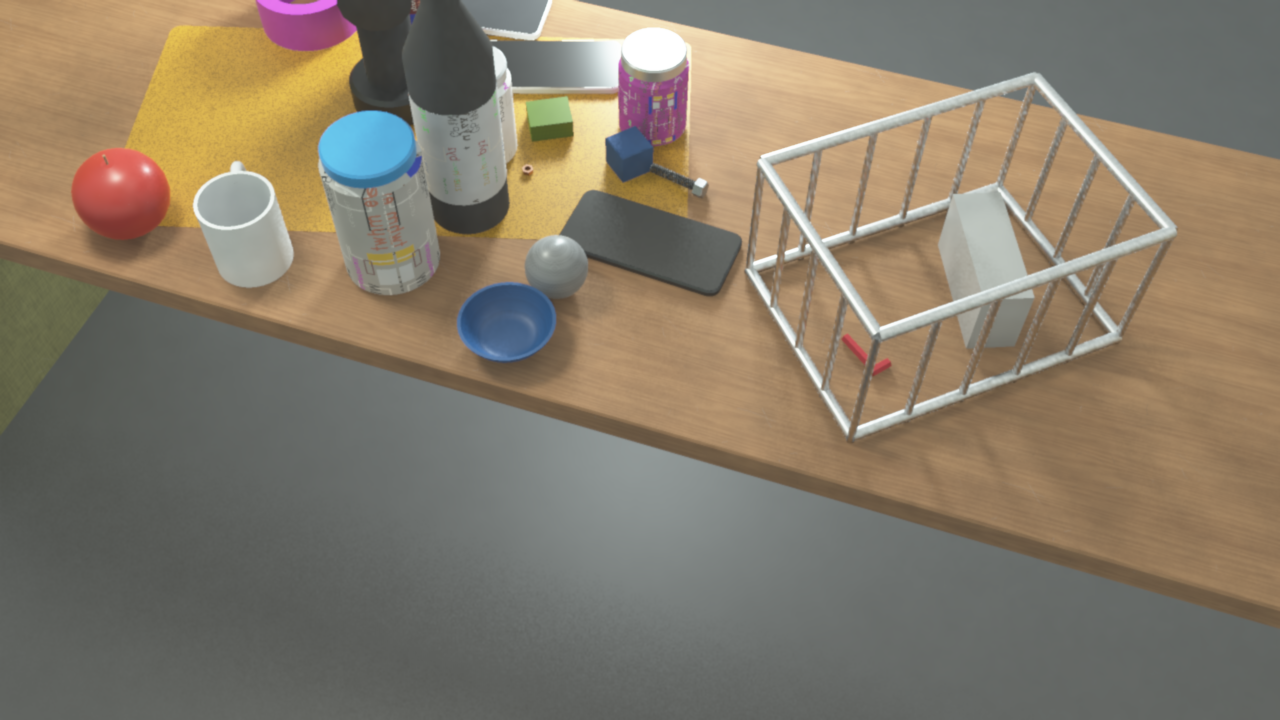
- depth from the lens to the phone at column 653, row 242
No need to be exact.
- 1174 mm
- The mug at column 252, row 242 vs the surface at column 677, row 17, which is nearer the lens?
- the mug at column 252, row 242
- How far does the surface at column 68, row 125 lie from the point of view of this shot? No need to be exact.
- 1270 mm
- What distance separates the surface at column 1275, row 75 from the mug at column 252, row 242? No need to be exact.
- 1888 mm
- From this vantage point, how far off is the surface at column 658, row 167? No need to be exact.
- 1225 mm
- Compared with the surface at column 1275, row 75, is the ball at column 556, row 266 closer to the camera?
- yes
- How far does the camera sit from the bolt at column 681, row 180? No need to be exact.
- 1217 mm
